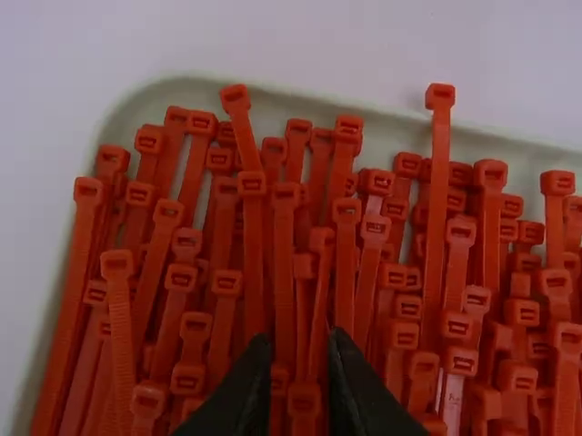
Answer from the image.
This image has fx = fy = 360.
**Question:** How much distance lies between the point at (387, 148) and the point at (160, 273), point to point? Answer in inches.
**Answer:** 3.6 inches.

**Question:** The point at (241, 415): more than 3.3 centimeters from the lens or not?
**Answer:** Yes.

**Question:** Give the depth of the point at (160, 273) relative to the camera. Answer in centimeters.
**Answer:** 11.1 centimeters.

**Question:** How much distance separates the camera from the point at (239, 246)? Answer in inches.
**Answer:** 4.6 inches.

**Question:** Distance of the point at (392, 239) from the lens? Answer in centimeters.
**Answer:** 12.5 centimeters.

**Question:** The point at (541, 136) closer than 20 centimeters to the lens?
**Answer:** Yes.

